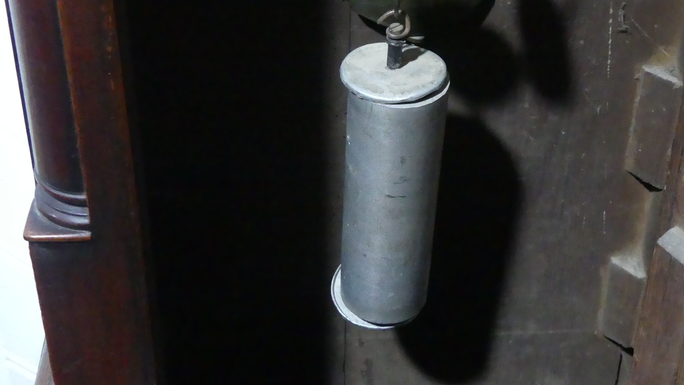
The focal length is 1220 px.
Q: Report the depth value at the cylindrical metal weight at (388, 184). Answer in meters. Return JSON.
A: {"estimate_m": 0.76}
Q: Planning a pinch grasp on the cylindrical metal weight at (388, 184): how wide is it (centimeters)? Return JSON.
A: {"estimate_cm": 6}
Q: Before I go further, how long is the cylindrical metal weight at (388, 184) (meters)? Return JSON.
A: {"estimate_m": 0.18}
